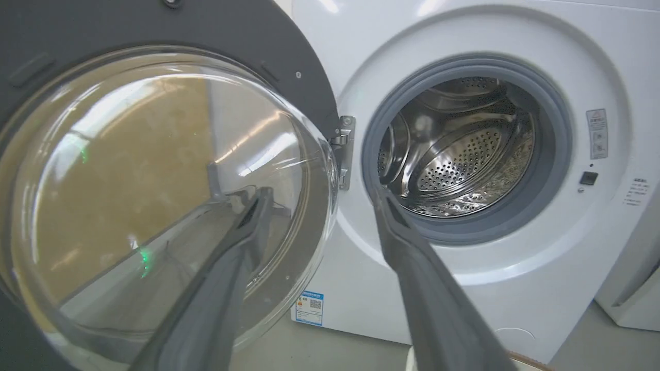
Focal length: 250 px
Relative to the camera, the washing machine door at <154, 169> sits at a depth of 18.6 cm.
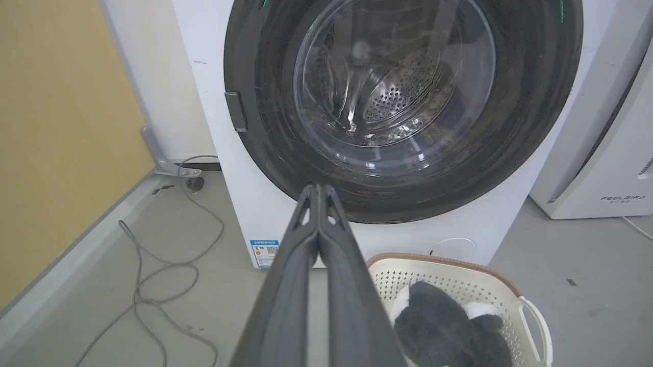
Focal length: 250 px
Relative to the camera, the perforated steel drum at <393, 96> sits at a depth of 43.4 cm.
